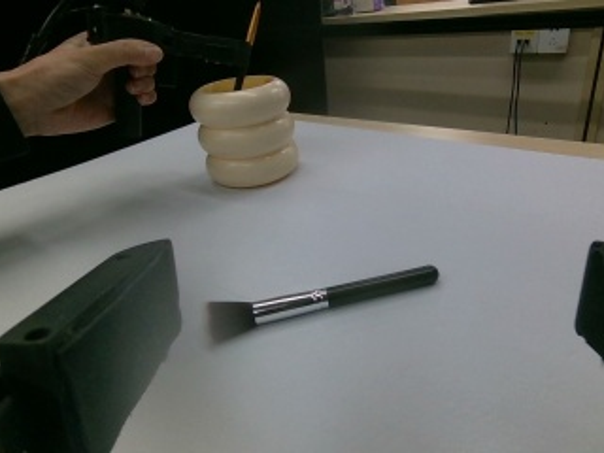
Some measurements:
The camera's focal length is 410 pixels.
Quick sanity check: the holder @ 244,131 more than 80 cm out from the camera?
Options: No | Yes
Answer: No
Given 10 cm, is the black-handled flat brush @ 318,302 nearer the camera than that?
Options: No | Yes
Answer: No
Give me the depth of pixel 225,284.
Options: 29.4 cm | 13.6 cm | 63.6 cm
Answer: 29.4 cm
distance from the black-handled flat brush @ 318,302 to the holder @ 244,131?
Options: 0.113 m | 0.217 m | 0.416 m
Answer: 0.217 m
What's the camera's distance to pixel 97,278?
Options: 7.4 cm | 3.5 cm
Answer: 7.4 cm
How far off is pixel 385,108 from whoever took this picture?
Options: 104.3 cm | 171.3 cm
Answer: 171.3 cm
